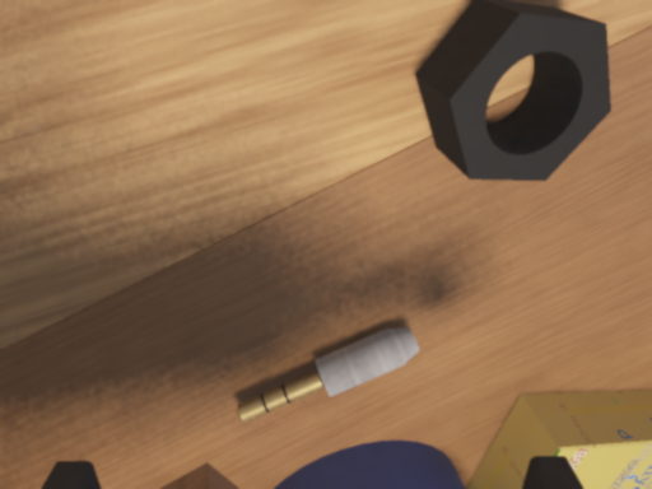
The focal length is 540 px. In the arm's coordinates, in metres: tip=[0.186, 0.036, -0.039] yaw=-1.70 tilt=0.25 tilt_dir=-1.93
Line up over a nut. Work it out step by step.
Nut: at (546, 103)
Going straight down, the gripper lands at: (273, 325)
Gap right in the picture ≈ 0.074 m
Gap up in the picture ≈ 0.068 m
Picture right, in the arm's axes = (cos(yaw), sin(yaw)) = (cos(-1.70), sin(-1.70)) = (-0.129, -0.992)
Picture up, in the arm's axes = (-sin(yaw), cos(yaw)) = (0.992, -0.129)
Move = gap right · picture right + gap up · picture up = 0.074 · (-0.129, -0.992) + 0.068 · (0.992, -0.129) = (0.058, -0.082) m
Goal = tip + move = (0.186, 0.036) + (0.058, -0.082) = (0.244, -0.046) m
Length of the move = √(0.058² + (-0.082)²) = 0.100 m
Already lined up (within 0.02 m)? 0.100 ≥ 0.02, so no
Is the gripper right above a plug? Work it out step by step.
Plug: at (339, 371)
Going straight down, the gripper lands at: (273, 325)
Gap right in the picture ≈ 0.018 m
Gap up in the picture ≈ -0.014 m
Picture right, in the arm's axes = (cos(yaw), sin(yaw)) = (cos(-1.70), sin(-1.70)) = (-0.129, -0.992)
Picture up, in the arm's axes = (-sin(yaw), cos(yaw)) = (0.992, -0.129)
Move = gap right · picture right + gap up · picture up = 0.018 · (-0.129, -0.992) + (-0.014) · (0.992, -0.129) = (-0.016, -0.016) m
Goal = tip + move = (0.186, 0.036) + (-0.016, -0.016) = (0.170, 0.020) m
Length of the move = √((-0.016)² + (-0.016)²) = 0.023 m
Lined up (within 0.02 m)? 0.023 ≥ 0.02, so no
